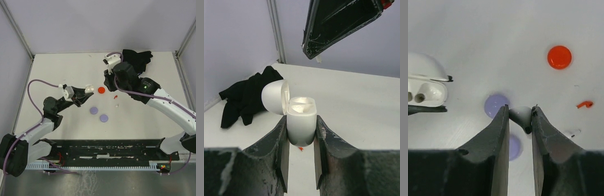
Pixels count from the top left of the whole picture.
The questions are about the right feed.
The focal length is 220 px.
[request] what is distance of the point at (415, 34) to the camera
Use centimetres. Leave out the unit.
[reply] 49.8
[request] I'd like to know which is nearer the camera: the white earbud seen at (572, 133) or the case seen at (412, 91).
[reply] case
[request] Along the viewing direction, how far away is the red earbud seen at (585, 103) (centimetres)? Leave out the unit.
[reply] 41.9
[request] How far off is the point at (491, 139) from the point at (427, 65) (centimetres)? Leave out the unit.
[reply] 9.4
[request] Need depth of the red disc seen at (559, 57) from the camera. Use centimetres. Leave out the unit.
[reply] 42.8
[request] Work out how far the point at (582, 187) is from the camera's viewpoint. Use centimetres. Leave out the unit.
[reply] 3.4
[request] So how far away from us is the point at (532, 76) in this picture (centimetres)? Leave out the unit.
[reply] 44.7
